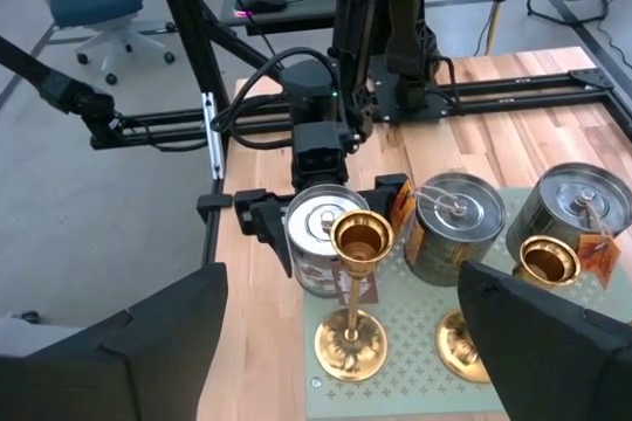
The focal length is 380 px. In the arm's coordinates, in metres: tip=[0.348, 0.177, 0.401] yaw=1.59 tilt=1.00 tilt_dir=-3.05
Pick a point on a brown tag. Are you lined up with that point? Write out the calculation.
Brown tag: at (599, 252)
Going straight down, the gripper lands: below the image
Error right in the image ≈ 0.207 m
Error up in the image ≈ 0.109 m
Image right, in the arm's axes = (cos(yaw), sin(yaw)) = (cos(1.59), sin(1.59)) = (-0.019, 1.000)
Image up, in the arm's axes = (-sin(yaw), cos(yaw)) = (-1.000, -0.019)
Move = error right × image right + error up × image up = 0.207 × (-0.019, 1.000) + 0.109 × (-1.000, -0.019) = (-0.113, 0.205) m
Goal = tip + move = (0.348, 0.177) + (-0.113, 0.205) = (0.235, 0.382) m
Distance to move = √((-0.113)² + 0.205²) = 0.234 m
Lined up (within 0.02 m)? 0.234 ≥ 0.02, so no
